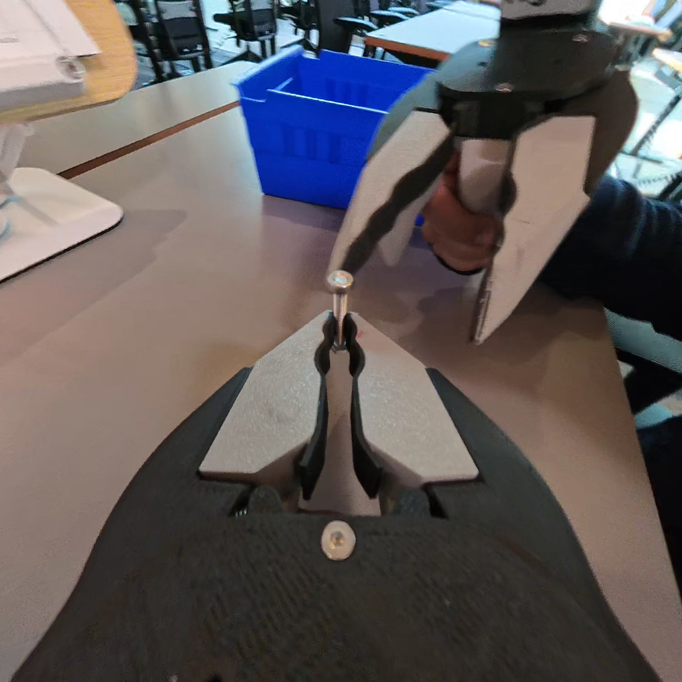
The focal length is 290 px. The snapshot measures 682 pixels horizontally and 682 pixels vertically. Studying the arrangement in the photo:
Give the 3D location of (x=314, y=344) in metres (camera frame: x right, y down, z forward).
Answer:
(-0.010, 0.001, 0.107)

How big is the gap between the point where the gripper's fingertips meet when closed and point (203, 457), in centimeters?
10.0

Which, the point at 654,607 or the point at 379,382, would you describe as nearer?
the point at 379,382

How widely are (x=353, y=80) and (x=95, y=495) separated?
0.52m

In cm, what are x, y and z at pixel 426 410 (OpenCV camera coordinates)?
(2.4, 1.9, 8.0)

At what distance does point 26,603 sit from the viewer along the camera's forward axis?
0.12 meters

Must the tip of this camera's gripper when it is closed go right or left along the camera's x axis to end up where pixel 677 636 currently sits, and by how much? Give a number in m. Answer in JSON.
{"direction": "right", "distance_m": 0.165}

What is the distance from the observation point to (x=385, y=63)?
37.6cm

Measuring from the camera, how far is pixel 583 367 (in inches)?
9.24

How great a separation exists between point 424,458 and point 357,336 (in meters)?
0.06

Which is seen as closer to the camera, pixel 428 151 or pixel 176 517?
pixel 176 517

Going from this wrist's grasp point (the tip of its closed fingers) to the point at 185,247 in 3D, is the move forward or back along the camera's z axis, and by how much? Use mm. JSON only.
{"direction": "forward", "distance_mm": 122}

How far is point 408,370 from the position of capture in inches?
3.72

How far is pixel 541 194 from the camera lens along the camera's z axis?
0.10 metres

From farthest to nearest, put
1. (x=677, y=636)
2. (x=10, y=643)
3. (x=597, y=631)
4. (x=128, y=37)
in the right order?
(x=128, y=37) → (x=677, y=636) → (x=10, y=643) → (x=597, y=631)

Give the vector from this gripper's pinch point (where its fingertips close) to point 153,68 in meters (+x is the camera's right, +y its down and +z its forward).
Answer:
(-0.428, -0.608, 0.503)

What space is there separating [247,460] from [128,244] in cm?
29.2

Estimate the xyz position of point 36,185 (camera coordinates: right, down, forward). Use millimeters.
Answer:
(-320, -164, 301)

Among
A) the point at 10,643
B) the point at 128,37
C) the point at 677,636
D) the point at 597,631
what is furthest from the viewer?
the point at 128,37

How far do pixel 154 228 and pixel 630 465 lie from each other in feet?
1.43

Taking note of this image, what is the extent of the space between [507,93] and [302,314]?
17.7cm

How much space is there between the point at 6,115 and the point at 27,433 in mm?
193

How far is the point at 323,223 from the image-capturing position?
1.055ft

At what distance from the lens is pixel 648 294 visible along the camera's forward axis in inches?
9.88

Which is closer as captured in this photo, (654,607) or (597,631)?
(597,631)

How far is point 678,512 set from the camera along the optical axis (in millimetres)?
207

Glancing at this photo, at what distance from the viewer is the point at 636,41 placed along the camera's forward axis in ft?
12.79
